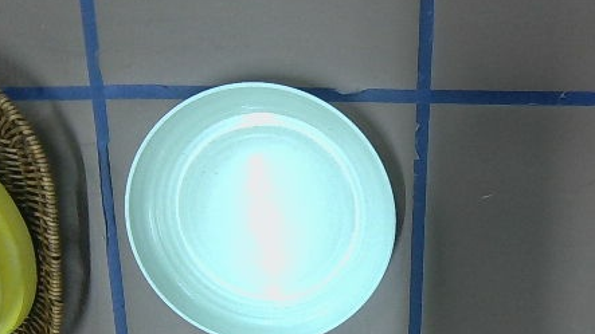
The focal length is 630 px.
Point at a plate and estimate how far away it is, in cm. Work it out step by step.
Pixel: (261, 201)
Opposite edges: (125, 214), (394, 214)
Span in pixels = 394 - 125 = 269 px
Real span ≈ 19.7 cm
Depth = focal length × real span / span in pixels = 630 × 19.7 / 269 = 46.1 cm
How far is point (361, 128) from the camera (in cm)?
46.1
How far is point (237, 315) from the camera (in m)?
0.49
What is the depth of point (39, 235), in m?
0.47
